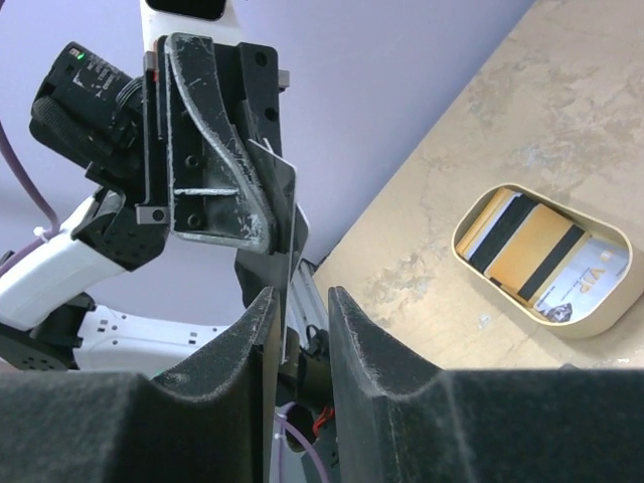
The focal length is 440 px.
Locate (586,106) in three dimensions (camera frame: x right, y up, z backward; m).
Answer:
(0.300, 0.154, -0.504)

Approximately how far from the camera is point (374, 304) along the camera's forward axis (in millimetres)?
630

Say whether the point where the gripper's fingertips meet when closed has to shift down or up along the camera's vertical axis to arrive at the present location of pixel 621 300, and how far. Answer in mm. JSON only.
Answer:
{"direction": "down", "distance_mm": 30}

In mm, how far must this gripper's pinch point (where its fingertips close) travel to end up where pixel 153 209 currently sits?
124

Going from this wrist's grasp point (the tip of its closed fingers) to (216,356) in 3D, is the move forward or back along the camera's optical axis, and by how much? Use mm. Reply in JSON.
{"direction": "back", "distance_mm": 65}

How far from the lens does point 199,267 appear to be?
0.796 meters

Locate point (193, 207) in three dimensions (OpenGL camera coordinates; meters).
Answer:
(-0.064, 0.017, -0.218)

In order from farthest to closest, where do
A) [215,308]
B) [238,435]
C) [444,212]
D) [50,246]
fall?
1. [215,308]
2. [444,212]
3. [50,246]
4. [238,435]

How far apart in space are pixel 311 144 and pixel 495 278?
1.331 feet

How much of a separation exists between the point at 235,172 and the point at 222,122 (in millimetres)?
28

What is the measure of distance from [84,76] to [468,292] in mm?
431

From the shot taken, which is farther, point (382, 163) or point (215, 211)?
point (382, 163)

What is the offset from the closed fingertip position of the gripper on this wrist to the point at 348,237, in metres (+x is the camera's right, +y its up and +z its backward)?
(0.052, 0.024, -0.620)

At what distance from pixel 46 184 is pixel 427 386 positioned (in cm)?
75.5

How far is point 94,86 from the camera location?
0.268m

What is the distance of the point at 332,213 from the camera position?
0.813 metres

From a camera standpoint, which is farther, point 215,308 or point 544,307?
point 215,308

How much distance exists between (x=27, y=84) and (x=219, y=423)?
70.4cm

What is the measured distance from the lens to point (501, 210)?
18.51 inches

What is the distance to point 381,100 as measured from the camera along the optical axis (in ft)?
2.404

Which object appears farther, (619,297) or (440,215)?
(440,215)

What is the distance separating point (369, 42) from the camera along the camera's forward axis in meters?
0.684

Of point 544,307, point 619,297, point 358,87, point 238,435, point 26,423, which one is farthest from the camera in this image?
point 358,87

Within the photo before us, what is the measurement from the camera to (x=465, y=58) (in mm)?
736

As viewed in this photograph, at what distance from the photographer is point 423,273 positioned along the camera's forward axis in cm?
58.3

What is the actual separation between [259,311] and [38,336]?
449 millimetres

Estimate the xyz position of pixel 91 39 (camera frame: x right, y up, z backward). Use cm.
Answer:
(-31.3, 27.3, -58.1)
